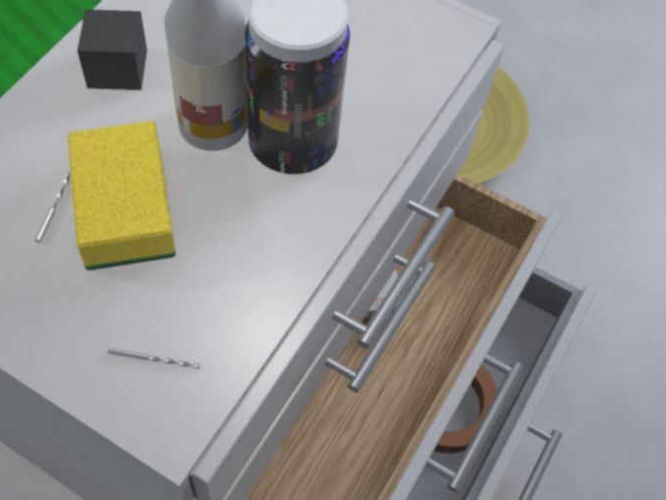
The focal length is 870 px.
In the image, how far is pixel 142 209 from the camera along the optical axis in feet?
1.922

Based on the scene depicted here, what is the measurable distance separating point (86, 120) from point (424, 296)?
1.309ft

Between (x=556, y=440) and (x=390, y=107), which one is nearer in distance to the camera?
(x=390, y=107)

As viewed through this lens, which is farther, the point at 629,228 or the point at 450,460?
the point at 629,228

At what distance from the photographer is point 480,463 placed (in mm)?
907

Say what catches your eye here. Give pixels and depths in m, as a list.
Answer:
- cube (112, 50): 0.645 m
- jar (295, 81): 0.556 m
- sponge (119, 195): 0.590 m

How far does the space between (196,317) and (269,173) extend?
130mm

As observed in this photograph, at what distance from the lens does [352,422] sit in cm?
82.8

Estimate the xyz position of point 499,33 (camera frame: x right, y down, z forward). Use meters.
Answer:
(0.234, -0.304, 1.234)

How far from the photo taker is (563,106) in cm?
117.3

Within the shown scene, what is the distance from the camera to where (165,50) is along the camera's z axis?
706 millimetres

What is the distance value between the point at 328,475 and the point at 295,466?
0.102 feet

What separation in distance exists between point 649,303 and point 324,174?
0.543 m

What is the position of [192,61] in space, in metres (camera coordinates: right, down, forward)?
(-0.093, -0.125, 0.574)

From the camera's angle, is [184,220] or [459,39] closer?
[184,220]

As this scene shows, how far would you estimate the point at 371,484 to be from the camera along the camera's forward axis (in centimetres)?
80.0

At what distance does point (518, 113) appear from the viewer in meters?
1.141

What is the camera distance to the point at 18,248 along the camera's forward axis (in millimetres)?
604
